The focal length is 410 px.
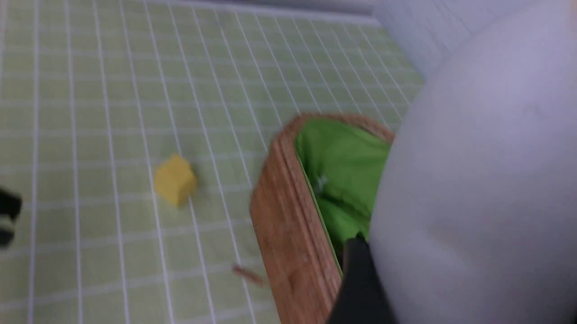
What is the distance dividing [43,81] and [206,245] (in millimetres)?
344

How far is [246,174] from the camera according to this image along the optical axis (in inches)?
23.11

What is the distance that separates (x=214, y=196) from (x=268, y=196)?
0.388 feet

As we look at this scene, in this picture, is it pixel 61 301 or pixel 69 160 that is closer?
pixel 61 301

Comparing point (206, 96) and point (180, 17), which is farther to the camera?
point (180, 17)

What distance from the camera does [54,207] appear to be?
1.529 feet

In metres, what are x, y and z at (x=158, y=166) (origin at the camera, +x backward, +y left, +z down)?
(-0.548, 0.185, -0.004)

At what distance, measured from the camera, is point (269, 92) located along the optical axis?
73.2cm

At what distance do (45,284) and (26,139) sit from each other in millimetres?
204

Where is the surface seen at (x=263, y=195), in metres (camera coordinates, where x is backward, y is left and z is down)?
(-0.473, 0.040, 0.030)

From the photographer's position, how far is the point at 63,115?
555 millimetres

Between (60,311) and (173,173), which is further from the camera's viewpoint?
(173,173)

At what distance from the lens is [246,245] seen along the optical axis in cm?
50.7

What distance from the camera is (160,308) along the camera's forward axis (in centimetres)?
42.7

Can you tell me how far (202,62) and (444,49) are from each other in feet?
1.578

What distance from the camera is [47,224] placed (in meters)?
0.451

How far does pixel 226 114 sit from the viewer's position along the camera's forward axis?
660 mm

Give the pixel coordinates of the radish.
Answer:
(473,179)
